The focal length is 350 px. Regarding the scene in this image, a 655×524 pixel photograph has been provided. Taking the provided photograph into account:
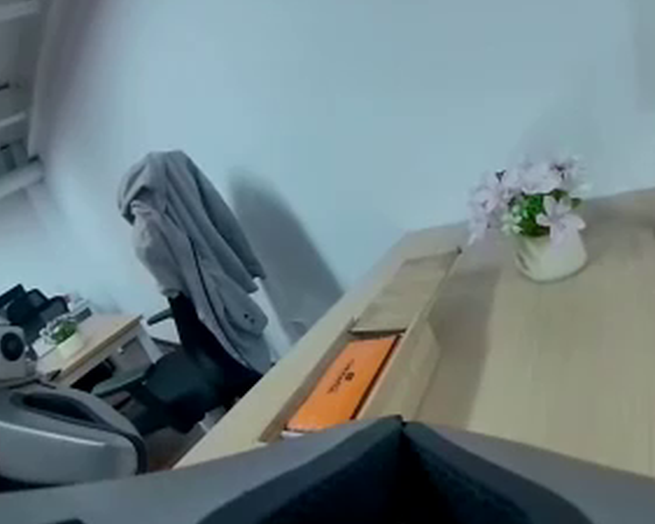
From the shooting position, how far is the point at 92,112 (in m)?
1.973

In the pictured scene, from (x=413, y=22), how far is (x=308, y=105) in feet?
1.292

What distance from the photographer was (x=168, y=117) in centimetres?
142.7

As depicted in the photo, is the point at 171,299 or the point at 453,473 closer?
the point at 453,473

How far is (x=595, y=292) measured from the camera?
38.6cm

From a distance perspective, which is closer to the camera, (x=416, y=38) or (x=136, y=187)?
(x=416, y=38)

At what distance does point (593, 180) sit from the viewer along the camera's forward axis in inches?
23.60

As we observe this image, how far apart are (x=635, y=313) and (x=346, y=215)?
2.795 ft

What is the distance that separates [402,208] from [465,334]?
536 millimetres

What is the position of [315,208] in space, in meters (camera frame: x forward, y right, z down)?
(1.148, -0.040, -0.174)

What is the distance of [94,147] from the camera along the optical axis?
6.989ft

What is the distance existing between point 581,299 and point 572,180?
166mm

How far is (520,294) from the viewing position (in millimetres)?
478

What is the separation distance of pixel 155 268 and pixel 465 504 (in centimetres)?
127.8

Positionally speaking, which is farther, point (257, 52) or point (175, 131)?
point (175, 131)

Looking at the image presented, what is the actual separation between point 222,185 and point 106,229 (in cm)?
160.9

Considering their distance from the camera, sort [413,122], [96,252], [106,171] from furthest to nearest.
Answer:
[96,252] > [106,171] > [413,122]

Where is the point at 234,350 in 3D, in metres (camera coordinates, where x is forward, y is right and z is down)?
(1.216, -0.325, 0.304)

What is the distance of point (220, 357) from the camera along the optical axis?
1283mm

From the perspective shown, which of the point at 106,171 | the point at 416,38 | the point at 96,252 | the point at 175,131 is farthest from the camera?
the point at 96,252

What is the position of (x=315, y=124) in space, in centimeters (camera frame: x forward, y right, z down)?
(99.5, -4.3, -40.1)

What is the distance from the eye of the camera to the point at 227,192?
1407 mm

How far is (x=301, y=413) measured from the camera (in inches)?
14.55
